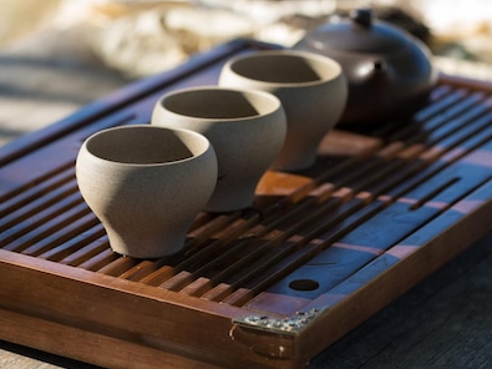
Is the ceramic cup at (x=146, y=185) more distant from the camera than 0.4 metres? Yes
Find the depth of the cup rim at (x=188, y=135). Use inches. 36.7 inches
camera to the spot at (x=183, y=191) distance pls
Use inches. 35.3 inches
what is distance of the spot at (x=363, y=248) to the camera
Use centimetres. 93.3 centimetres
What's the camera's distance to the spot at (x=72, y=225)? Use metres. 0.959 metres
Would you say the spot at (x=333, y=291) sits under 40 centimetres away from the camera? No
